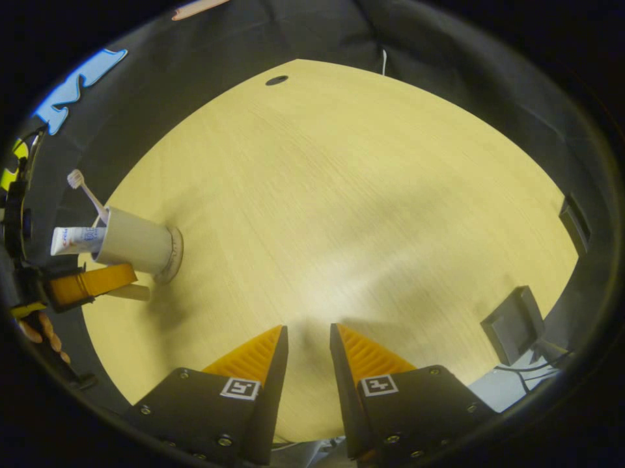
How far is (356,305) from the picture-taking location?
168 mm

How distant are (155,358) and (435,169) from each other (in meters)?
0.492

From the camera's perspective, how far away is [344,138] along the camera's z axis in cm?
23.3

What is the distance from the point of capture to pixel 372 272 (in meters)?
0.174

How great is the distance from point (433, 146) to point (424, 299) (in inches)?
7.49

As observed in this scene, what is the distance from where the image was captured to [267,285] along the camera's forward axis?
7.83 inches

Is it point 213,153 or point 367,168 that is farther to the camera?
point 213,153

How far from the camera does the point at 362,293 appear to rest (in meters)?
0.171

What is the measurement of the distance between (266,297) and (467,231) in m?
0.210

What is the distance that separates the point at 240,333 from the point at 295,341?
0.205ft

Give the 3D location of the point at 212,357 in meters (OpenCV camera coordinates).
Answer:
(-0.118, 0.166, 0.186)

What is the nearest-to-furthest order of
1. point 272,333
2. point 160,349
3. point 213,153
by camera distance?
1. point 272,333
2. point 160,349
3. point 213,153

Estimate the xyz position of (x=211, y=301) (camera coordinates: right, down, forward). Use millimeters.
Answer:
(-116, 89, 210)

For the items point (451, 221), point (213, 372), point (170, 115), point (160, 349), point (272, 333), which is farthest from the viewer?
point (170, 115)

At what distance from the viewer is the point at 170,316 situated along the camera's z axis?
0.723ft

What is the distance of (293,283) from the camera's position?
0.192m

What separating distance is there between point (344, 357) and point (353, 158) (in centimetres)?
21.5

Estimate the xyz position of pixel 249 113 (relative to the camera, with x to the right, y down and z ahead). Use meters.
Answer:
(-0.116, -0.258, 0.319)

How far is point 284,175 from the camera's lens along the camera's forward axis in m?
0.238

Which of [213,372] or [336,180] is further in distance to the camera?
[336,180]

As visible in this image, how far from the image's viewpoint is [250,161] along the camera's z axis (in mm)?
264

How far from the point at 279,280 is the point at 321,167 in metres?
0.147

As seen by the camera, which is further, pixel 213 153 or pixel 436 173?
pixel 213 153
